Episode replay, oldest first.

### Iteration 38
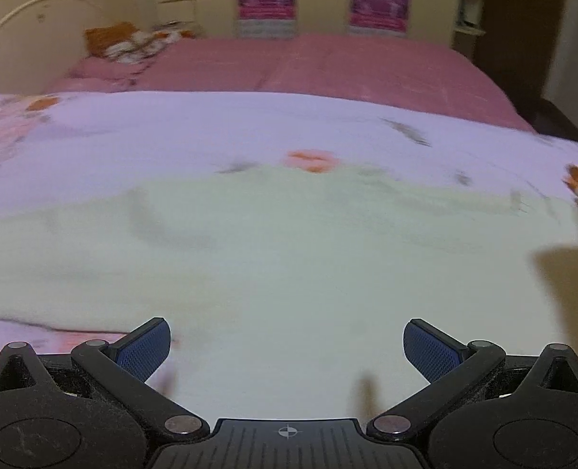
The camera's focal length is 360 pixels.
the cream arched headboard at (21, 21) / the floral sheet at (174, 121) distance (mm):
1299
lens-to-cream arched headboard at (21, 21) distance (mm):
939
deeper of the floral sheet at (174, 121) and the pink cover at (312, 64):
pink cover

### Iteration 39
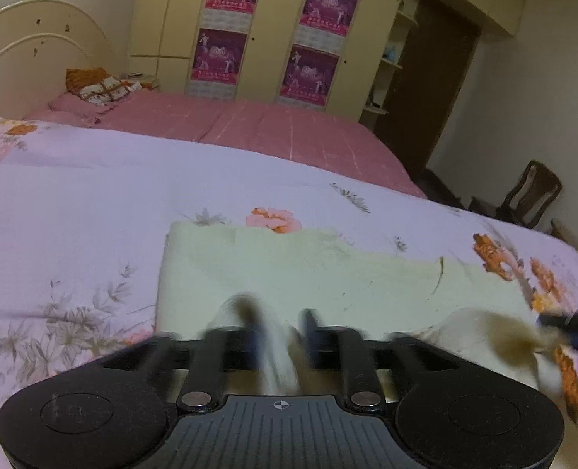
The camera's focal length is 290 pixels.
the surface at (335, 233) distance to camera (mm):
290
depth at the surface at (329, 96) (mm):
2257
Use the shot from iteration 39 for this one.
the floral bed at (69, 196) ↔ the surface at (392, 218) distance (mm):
377
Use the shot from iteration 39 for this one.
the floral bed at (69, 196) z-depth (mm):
233
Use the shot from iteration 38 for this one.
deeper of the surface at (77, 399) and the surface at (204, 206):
surface at (204, 206)
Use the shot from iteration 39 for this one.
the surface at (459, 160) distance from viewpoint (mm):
2789
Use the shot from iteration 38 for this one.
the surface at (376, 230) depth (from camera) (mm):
269
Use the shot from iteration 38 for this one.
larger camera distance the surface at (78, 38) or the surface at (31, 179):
surface at (78, 38)
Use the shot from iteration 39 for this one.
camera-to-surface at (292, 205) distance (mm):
315
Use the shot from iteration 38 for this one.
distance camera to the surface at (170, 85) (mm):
1271
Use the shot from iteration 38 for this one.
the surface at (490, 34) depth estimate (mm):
2308
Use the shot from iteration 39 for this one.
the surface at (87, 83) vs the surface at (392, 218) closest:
surface at (392, 218)
